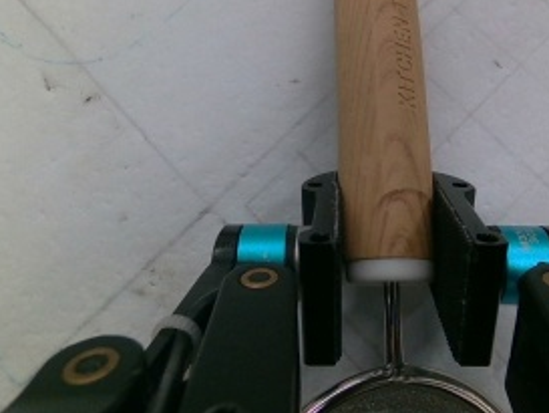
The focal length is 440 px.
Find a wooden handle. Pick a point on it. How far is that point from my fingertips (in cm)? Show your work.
Where the fingertips would meet: at (379, 220), depth ≈ 11.4 cm
Wooden handle: at (385, 146), depth ≈ 8.5 cm
Forward = object depth - fingertip depth = 8.5 - 11.4 = -2.9 cm
Right of the fingertips ≈ -0.1 cm
Down from the fingertips ≈ -1.6 cm
Distance = √(forward² + right² + down²) = √((-2.9)² + (-0.1)² + (-1.6)²) = 3.3 cm
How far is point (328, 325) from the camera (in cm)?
7.6
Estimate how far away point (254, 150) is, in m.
0.12
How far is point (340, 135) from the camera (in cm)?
9.2
